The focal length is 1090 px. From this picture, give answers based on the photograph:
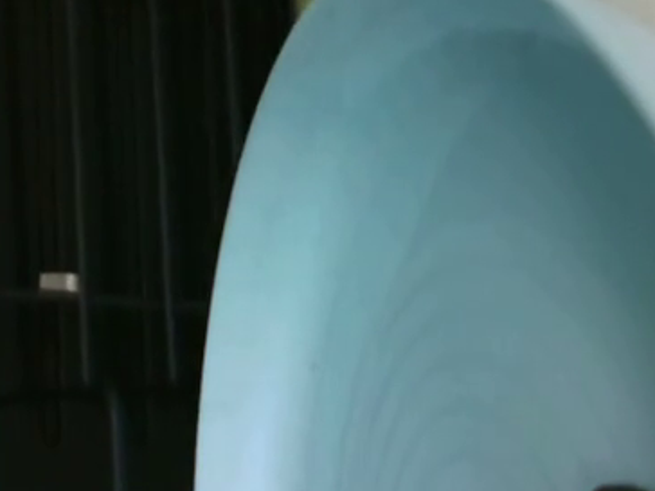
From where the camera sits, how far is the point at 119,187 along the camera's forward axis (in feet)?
1.136

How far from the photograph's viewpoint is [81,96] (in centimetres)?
34.4

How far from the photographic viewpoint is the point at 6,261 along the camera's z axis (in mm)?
318

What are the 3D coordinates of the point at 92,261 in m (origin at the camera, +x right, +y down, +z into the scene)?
(-0.073, 0.005, 0.336)

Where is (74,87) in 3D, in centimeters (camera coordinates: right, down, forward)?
(-7.9, -5.0, 34.2)

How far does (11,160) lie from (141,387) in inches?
3.14

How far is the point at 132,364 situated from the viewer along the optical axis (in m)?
0.338

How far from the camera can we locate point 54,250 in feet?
1.077

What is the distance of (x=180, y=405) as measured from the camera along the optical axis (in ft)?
1.134

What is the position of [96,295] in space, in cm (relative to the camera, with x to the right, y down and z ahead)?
(-7.1, 1.6, 33.4)

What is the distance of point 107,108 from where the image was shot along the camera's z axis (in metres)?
0.349

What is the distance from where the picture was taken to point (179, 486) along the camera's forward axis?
0.339 metres

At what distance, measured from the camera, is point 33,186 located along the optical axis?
1.075 ft
